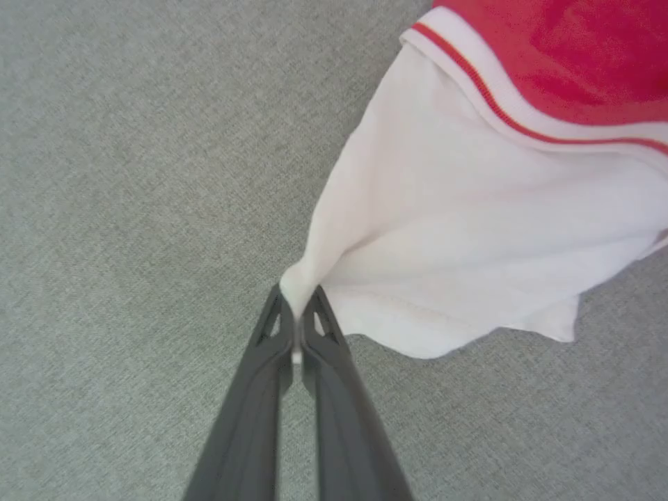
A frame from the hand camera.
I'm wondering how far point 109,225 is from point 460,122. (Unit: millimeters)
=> 154 mm
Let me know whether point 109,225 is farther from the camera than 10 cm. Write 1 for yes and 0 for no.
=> 1
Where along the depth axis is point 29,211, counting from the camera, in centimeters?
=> 14.8 cm
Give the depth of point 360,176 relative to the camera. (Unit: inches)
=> 5.3 in
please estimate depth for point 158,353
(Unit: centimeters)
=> 13.9 cm
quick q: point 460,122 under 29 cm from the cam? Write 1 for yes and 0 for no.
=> 1
